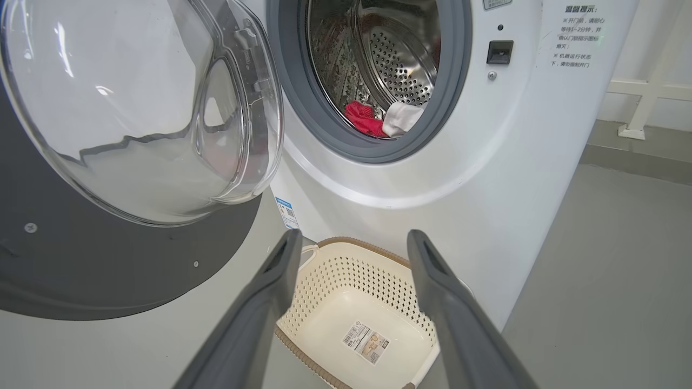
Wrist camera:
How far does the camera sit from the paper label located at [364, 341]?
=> The camera sees the paper label located at [364, 341] at a depth of 54.0 centimetres.
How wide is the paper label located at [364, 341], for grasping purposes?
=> In reality, the paper label located at [364, 341] is 5.4 centimetres wide.
